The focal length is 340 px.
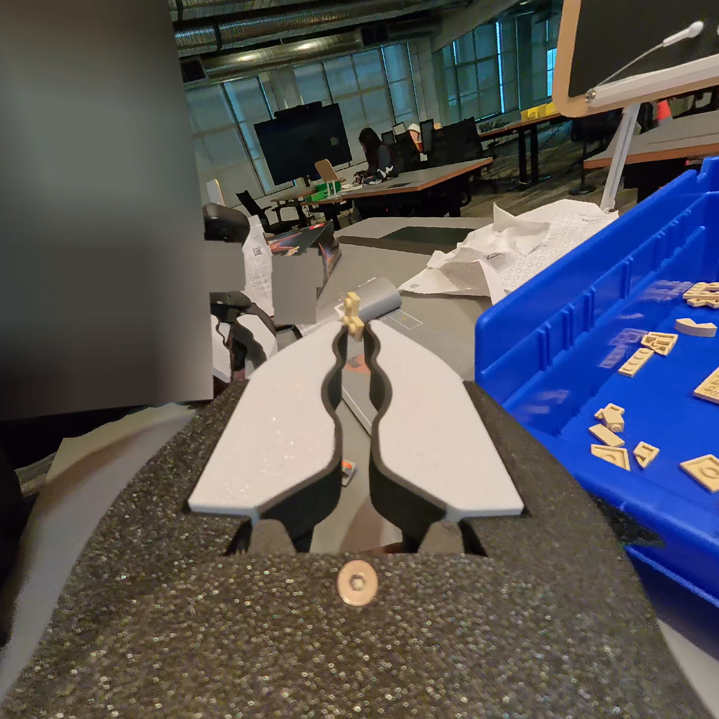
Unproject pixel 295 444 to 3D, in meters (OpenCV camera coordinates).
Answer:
(-0.014, 0.019, 0.077)

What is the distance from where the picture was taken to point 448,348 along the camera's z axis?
322mm

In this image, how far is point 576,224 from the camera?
0.37m

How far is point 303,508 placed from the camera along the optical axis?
70 millimetres

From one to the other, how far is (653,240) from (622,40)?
312 millimetres

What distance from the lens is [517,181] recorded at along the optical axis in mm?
4591

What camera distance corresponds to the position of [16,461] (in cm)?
35.7

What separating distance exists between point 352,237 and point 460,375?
2.252 ft

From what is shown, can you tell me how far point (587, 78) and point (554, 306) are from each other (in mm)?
420

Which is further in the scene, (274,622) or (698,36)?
(698,36)

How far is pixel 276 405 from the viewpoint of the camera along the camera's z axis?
8.7 centimetres

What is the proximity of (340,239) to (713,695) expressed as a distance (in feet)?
2.97

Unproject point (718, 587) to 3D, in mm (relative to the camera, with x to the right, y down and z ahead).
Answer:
(112, 71, 109)

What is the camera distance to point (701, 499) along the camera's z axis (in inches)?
6.30

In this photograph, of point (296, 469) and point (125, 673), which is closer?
point (125, 673)

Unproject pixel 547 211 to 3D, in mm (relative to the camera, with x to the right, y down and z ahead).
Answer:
(226, -178, 403)

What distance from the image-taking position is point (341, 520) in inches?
8.08

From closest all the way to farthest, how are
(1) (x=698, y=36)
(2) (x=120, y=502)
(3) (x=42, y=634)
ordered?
(2) (x=120, y=502) → (3) (x=42, y=634) → (1) (x=698, y=36)

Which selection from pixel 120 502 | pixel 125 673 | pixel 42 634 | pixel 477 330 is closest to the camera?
pixel 125 673

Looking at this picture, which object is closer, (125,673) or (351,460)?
(125,673)

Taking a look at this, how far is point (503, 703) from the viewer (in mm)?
41

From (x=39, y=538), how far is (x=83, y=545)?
0.05m

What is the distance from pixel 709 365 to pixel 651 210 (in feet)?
0.35
